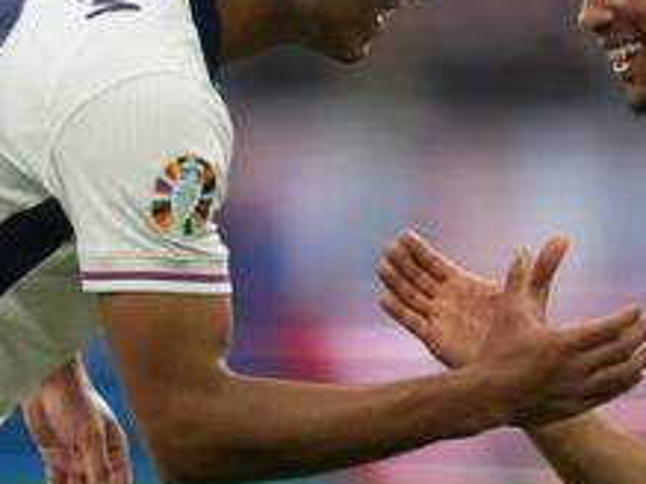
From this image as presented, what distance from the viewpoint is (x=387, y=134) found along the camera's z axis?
121ft

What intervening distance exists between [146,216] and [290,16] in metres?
1.15

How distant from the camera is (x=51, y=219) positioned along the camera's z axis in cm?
1109

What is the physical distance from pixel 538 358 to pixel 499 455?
22904mm

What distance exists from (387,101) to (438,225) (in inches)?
66.0

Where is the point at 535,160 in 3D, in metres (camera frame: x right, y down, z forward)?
(1.17, -0.45, 36.89)

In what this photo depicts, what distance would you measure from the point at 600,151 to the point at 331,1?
2509 cm

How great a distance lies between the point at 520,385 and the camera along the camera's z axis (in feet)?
36.4

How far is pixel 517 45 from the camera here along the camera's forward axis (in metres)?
38.0

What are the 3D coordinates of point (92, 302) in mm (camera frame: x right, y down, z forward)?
(-394, 104, 11469)

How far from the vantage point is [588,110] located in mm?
37448

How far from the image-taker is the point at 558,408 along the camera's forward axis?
11183mm

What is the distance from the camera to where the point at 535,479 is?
3396 cm

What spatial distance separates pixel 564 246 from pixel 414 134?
84.9 ft

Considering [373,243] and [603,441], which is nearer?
[603,441]

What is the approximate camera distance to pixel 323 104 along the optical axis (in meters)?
37.1

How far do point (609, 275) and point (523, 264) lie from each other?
2422cm

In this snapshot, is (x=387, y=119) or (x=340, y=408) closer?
(x=340, y=408)

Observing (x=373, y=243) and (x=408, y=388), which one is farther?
(x=373, y=243)

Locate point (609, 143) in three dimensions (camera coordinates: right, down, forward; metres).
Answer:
(1.58, -0.54, 36.88)

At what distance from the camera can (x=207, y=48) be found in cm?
1130
